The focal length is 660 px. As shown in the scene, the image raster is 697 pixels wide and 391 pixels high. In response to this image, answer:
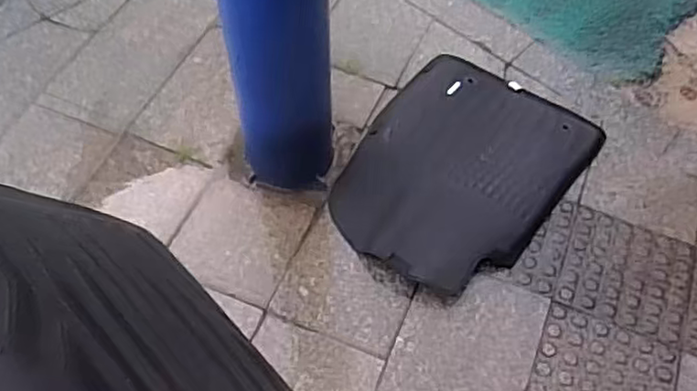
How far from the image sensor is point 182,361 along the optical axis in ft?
2.457

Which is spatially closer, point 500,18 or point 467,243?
point 467,243

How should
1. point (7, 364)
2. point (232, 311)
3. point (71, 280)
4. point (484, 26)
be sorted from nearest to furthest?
1. point (7, 364)
2. point (71, 280)
3. point (232, 311)
4. point (484, 26)

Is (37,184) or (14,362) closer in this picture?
(14,362)

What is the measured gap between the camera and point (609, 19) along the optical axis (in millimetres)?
2133

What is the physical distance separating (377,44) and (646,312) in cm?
106.3

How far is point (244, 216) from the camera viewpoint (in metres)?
1.683

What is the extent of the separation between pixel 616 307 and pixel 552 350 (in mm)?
198

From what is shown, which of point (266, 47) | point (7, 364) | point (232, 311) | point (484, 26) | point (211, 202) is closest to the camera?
point (7, 364)

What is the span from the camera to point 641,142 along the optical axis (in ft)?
6.026

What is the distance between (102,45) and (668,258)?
1.686 m

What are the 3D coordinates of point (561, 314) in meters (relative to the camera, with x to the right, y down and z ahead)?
(0.494, 0.277, 1.533)

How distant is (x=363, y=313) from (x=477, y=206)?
0.382 m

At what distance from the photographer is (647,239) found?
163.4cm

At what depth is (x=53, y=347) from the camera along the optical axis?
620 millimetres

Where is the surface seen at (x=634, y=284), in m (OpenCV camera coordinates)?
(0.681, 0.212, 1.573)

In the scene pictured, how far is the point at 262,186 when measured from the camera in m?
1.713

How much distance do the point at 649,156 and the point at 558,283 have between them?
1.649 ft

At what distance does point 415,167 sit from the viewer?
1663 mm

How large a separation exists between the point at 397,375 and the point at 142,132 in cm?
96.3

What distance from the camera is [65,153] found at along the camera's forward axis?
178.7 cm

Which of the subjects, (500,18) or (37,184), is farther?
(500,18)

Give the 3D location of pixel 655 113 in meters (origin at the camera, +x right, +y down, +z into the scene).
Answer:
(0.902, -0.241, 1.941)
